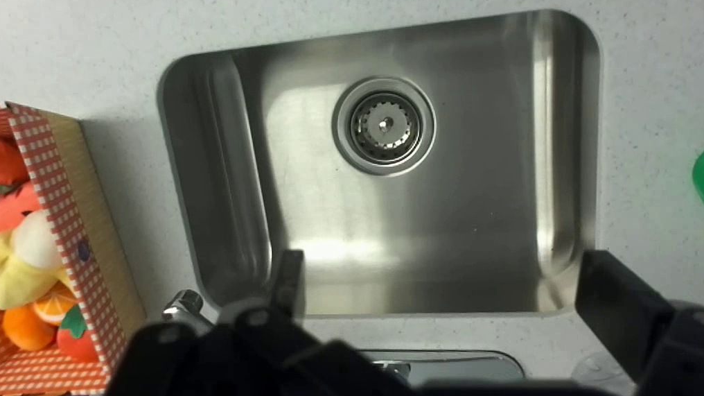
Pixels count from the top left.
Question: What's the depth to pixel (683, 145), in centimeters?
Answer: 40.5 centimeters

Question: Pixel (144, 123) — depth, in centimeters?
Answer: 47.7 centimeters

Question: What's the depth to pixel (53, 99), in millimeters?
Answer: 486 millimeters

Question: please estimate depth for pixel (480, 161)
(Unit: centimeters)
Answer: 58.8 centimeters

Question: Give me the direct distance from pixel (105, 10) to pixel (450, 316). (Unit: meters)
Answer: 0.423 meters

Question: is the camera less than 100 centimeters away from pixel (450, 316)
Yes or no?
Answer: Yes

